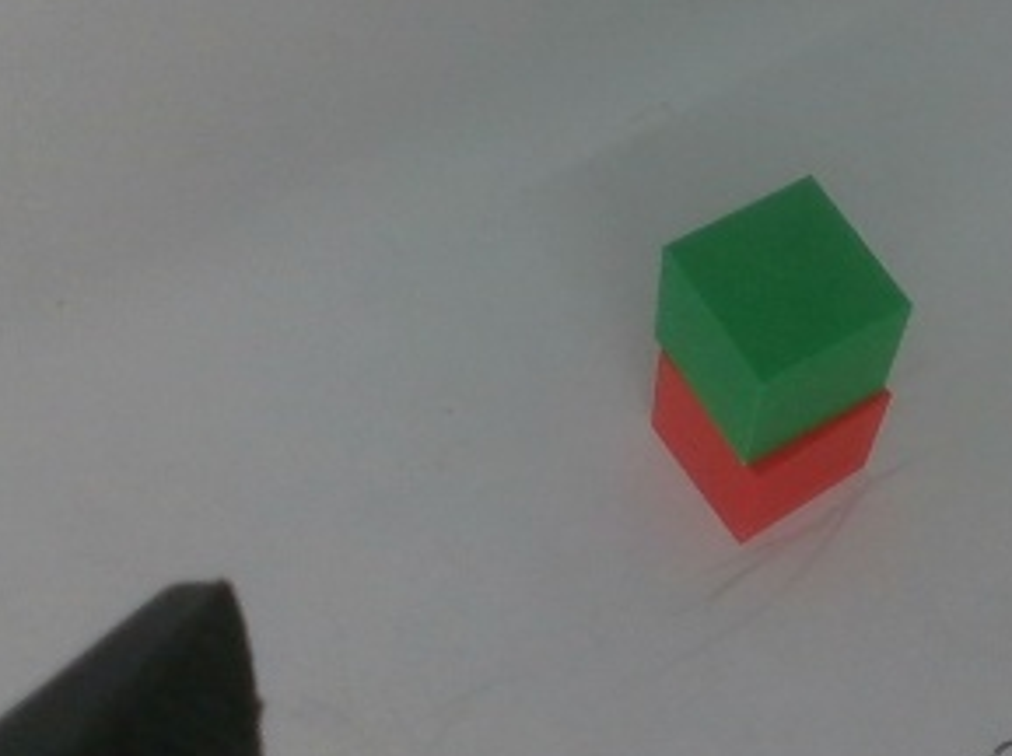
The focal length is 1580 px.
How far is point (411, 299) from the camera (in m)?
0.55
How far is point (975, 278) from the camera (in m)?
0.56
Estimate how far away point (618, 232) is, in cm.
56.4
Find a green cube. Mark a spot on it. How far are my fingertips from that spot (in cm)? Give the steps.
Where the fingertips would meet: at (767, 672), depth ≈ 11.9 cm
Green cube: at (782, 316), depth ≈ 41.7 cm
Forward = object depth - fingertip depth = 41.7 - 11.9 = 29.8 cm
Right of the fingertips ≈ 1.3 cm
Down from the fingertips ≈ -2.2 cm
Total distance = √(forward² + right² + down²) = √(29.8² + 1.3² + (-2.2)²) = 29.9 cm
